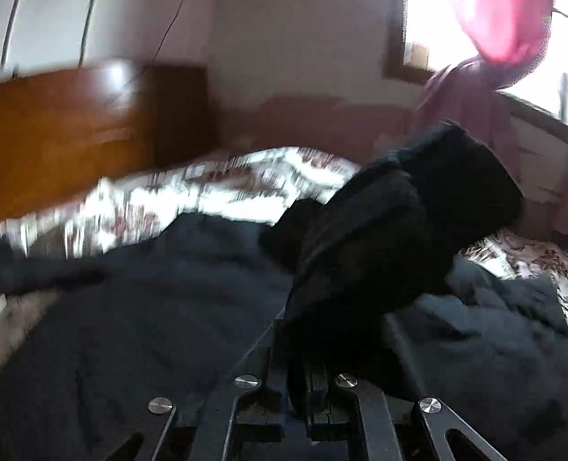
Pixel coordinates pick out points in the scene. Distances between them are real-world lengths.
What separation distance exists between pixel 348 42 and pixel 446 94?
47.3 centimetres

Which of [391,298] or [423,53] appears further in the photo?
[423,53]

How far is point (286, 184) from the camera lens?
0.83 metres

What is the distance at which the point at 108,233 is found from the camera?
0.57 m

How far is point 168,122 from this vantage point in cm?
109.2

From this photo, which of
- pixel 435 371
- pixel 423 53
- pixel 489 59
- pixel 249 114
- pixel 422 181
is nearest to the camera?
pixel 422 181

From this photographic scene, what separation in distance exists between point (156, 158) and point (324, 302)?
1199 mm

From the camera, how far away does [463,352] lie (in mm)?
223

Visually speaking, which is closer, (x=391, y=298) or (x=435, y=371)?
(x=391, y=298)

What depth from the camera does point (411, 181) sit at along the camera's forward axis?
6.8 centimetres

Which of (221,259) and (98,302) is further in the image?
(221,259)

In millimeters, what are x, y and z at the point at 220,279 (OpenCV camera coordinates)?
(-85, 64, 357)

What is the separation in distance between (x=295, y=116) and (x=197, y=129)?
47.9 centimetres

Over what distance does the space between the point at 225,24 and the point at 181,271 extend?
1449mm

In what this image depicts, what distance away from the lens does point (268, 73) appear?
119.8cm

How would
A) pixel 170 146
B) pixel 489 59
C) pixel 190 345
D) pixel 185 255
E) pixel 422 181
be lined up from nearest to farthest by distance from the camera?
pixel 422 181, pixel 190 345, pixel 185 255, pixel 489 59, pixel 170 146

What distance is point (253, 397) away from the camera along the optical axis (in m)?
0.07

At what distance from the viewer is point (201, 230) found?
17.31 inches

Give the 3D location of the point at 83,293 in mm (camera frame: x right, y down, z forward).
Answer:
(-267, 76, 291)

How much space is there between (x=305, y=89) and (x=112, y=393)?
127.6cm

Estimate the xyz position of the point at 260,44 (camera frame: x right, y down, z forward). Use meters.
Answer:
(-0.121, -0.933, 1.157)

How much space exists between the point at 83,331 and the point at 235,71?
138.5 centimetres

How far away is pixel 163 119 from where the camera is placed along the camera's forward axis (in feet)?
3.47
